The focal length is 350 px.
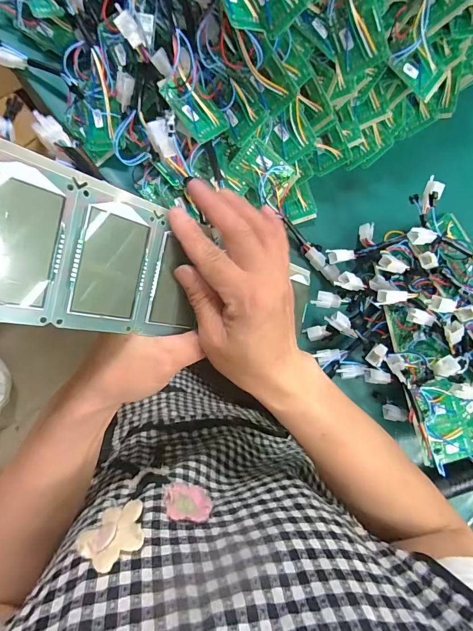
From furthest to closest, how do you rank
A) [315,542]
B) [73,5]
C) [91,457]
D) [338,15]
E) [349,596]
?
[73,5]
[338,15]
[91,457]
[315,542]
[349,596]

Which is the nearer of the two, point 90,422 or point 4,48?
point 90,422

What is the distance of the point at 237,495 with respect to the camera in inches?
10.89

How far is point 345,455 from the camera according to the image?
0.837 ft

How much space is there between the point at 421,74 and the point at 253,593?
21.77 inches

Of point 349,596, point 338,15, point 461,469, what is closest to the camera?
point 349,596

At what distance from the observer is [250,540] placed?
21.7 centimetres

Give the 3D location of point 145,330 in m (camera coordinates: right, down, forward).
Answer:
(-0.058, 0.010, 0.223)

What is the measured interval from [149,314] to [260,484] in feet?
0.567

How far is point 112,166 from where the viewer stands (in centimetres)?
46.4

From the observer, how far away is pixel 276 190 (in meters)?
0.456

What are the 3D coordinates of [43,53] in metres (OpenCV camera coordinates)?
(-0.260, -0.353, 0.474)

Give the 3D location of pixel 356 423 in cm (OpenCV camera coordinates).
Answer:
(9.0, 8.1, 26.3)

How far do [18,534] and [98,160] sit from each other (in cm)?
41.7

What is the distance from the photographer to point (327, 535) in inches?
8.88

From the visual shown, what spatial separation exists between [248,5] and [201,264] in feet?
1.005

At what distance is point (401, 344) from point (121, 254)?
1.342ft

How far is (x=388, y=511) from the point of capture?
0.865 ft

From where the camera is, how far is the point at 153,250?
0.213m

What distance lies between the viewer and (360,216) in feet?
1.760

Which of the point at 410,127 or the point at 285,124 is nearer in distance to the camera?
the point at 285,124

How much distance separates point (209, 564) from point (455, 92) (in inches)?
25.28

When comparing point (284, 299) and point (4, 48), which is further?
point (4, 48)
